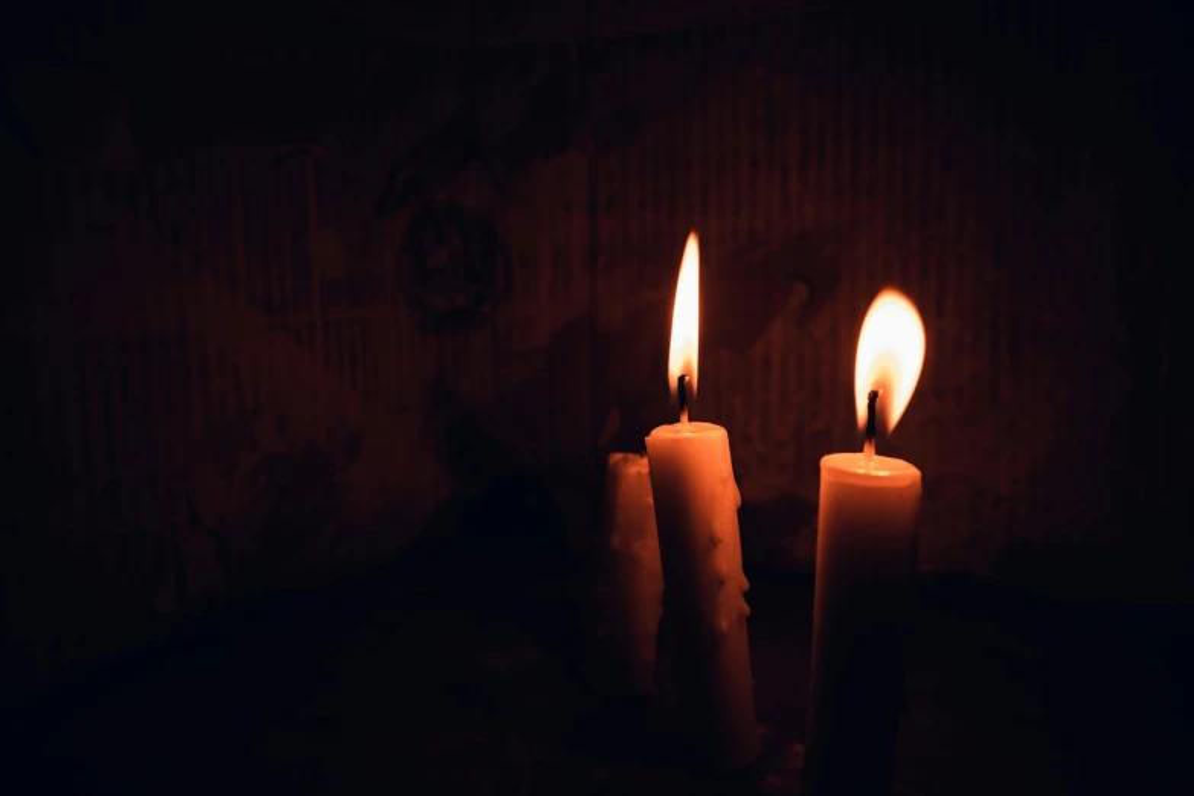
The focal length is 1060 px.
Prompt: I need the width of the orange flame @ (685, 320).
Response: 0.6 centimetres

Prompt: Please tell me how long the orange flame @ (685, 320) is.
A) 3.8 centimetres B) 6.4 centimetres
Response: A

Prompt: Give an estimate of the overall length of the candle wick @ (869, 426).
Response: 1.3 centimetres

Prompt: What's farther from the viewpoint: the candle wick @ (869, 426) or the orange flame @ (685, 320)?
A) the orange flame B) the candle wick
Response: A

